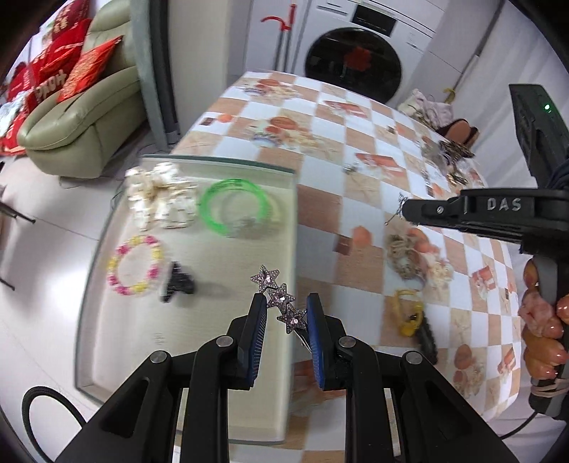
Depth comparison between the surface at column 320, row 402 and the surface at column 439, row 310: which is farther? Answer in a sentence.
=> The surface at column 439, row 310, it's more distant.
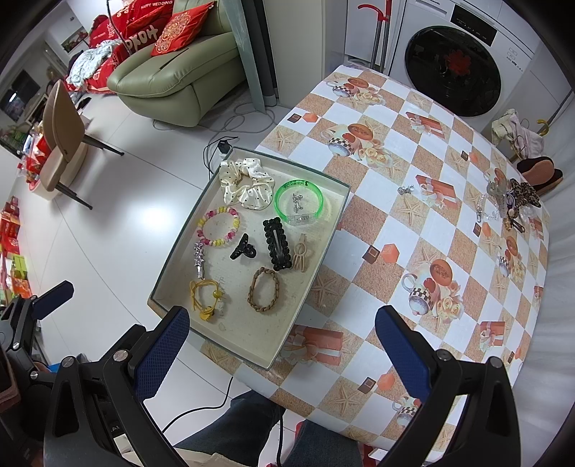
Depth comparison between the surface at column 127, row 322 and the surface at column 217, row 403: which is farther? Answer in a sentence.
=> The surface at column 127, row 322, it's more distant.
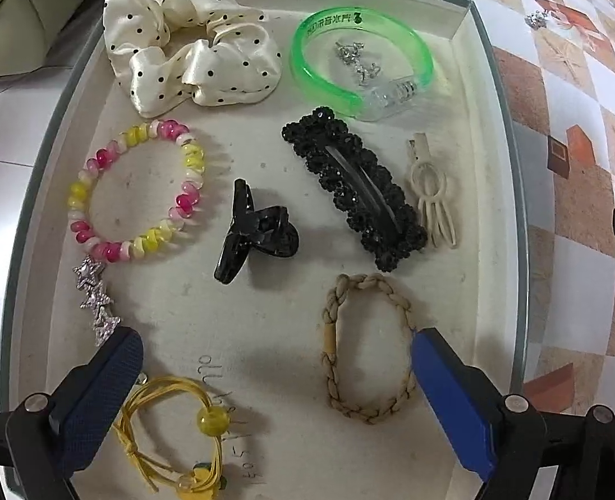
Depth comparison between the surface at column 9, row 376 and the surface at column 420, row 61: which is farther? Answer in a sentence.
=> The surface at column 420, row 61, it's more distant.
